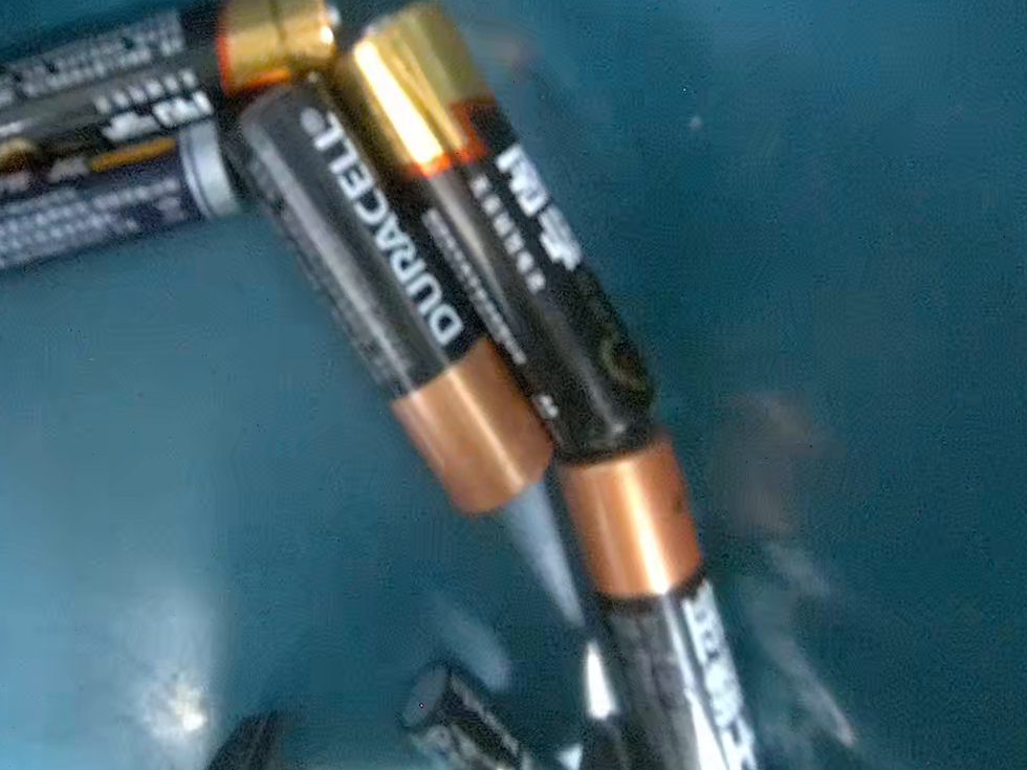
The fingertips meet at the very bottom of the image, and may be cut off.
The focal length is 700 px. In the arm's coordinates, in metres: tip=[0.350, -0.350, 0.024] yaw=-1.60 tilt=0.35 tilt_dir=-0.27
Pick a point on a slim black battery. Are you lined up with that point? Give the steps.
Slim black battery: at (485, 753)
Going straight down, the gripper lands at: (453, 748)
Error right in the image ~ 0.004 m
Error up in the image ~ 0.001 m
Image right, in the arm's axes = (cos(yaw), sin(yaw)) = (cos(-1.60), sin(-1.60)) = (-0.029, -1.000)
Image up, in the arm's axes = (-sin(yaw), cos(yaw)) = (1.000, -0.029)
Move = error right * image right + error up * image up = 0.004 * (-0.029, -1.000) + 0.001 * (1.000, -0.029) = (0.001, -0.004) m
Target = tip + move = (0.350, -0.350) + (0.001, -0.004) = (0.351, -0.354) m
Length of the move = sqrt(0.001**2 + (-0.004)**2) = 0.004 m
Lined up (within 0.02 m)? 0.004 < 0.02, so yes
